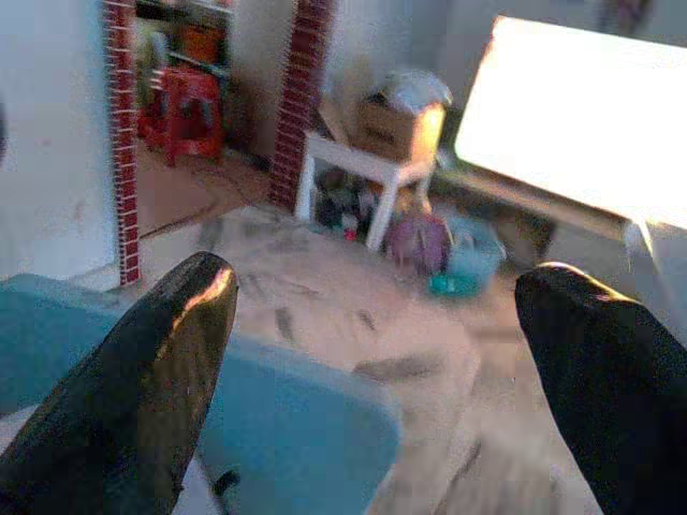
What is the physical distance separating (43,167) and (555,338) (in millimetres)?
1206

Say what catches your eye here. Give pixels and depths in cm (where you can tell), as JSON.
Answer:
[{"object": "white side table", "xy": [359, 167]}, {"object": "light blue board", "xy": [291, 417], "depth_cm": 33.7}, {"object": "brick pillar", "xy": [306, 85]}, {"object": "red stool", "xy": [192, 107]}]

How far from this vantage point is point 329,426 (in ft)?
1.090

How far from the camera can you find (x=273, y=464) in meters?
0.350

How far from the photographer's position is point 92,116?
105.9 cm

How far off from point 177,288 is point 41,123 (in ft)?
3.759

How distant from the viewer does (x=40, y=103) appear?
954 mm

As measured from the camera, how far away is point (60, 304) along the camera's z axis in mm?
354

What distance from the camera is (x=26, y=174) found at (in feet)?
3.205

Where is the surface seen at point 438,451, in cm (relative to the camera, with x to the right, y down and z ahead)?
(22.4, 47.6, 103.7)

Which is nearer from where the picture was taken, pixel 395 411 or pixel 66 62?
pixel 395 411

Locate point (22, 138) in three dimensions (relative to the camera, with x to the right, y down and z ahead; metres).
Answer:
(-0.714, -0.254, 0.943)

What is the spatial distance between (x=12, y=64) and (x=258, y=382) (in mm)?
961

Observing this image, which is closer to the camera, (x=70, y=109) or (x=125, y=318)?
(x=125, y=318)

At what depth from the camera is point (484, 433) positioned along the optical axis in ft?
3.632

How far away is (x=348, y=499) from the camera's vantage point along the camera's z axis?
13.52 inches

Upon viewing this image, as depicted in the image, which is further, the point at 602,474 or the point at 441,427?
the point at 441,427

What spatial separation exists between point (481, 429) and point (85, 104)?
1.283 metres
